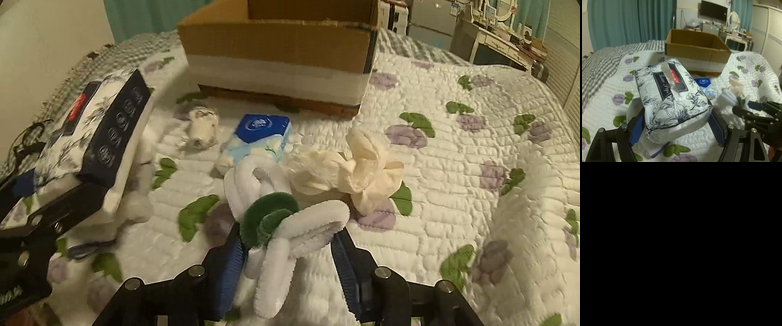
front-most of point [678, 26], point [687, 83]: point [687, 83]
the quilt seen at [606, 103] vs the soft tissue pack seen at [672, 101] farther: the quilt
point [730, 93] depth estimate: 17.6 cm
